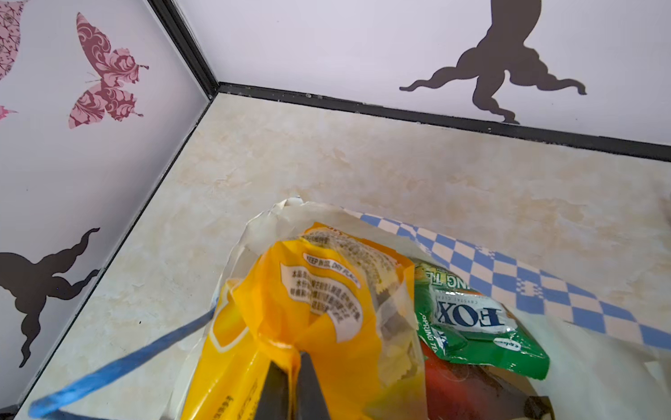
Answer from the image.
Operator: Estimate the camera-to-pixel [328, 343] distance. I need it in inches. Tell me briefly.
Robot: In this image, the depth of pixel [328, 343] is roughly 3.7 inches.
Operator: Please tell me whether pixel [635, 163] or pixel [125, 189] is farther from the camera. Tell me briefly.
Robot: Measured from the camera, the farther of pixel [635, 163] and pixel [125, 189] is pixel [125, 189].
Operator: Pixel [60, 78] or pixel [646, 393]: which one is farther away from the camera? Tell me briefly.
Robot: As for pixel [60, 78] and pixel [646, 393], the farther away is pixel [60, 78].
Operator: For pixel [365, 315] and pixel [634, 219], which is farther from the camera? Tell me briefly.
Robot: Of pixel [365, 315] and pixel [634, 219], the one farther from the camera is pixel [634, 219].
